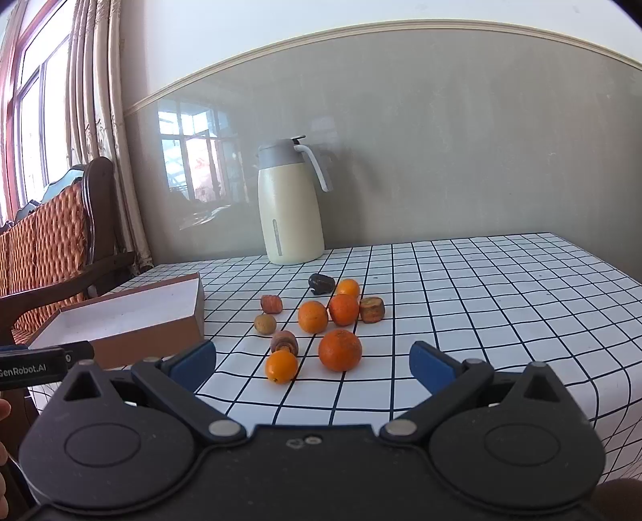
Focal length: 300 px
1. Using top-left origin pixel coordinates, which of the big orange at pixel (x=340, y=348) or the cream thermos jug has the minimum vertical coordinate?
the cream thermos jug
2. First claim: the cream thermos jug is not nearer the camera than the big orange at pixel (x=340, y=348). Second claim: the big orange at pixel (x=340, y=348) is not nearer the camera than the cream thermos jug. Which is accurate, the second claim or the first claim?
the first claim
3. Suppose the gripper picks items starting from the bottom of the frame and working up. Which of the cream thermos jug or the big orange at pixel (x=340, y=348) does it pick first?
the big orange
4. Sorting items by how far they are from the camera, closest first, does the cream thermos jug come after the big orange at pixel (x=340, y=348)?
yes
